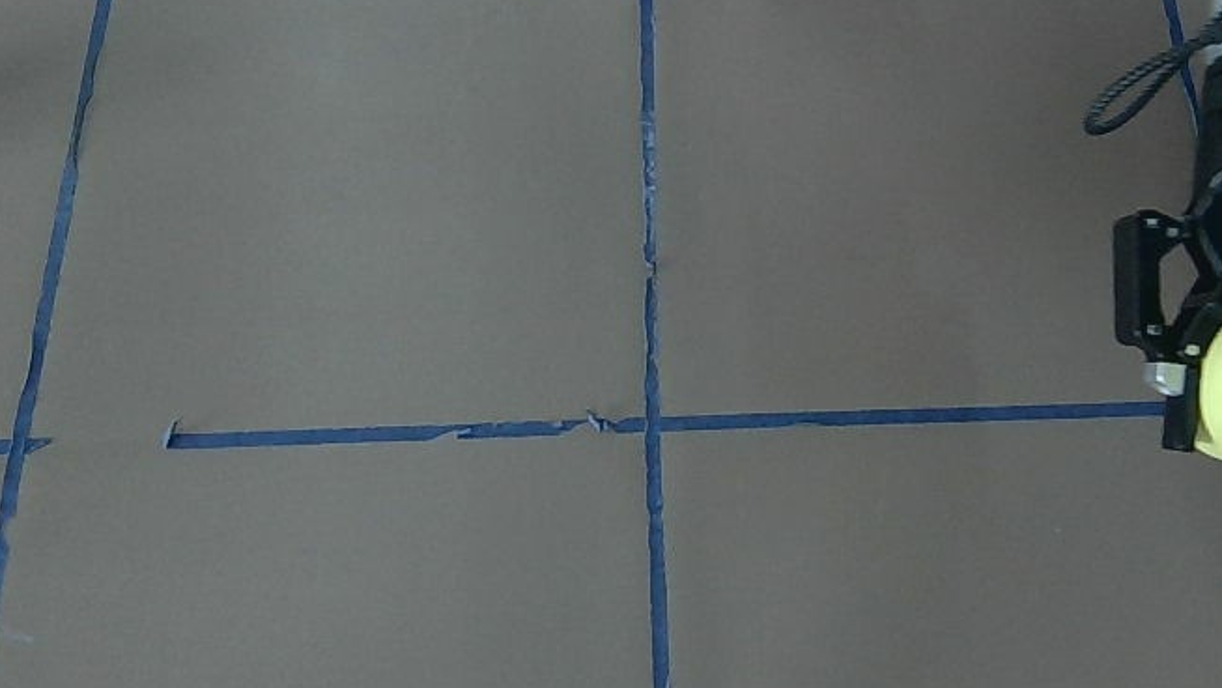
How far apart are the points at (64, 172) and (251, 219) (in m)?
0.14
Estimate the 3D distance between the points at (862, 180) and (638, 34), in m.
0.20
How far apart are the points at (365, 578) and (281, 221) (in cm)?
25.6
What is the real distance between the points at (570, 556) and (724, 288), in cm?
20.5
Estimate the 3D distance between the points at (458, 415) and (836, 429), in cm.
24.4
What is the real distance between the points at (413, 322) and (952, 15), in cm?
45.4
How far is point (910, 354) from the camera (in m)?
0.86
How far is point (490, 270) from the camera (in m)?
0.88
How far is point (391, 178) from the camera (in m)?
0.90
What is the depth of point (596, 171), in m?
0.91
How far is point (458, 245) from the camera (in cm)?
88.1
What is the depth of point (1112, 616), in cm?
79.7
